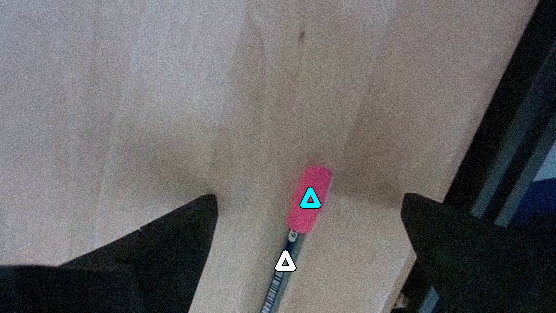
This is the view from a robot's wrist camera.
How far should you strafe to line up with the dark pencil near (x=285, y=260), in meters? left: 0.008
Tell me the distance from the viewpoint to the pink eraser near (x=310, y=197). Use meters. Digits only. 0.107
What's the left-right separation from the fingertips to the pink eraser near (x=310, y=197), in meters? right: 0.001
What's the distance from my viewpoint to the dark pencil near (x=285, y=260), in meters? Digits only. 0.118
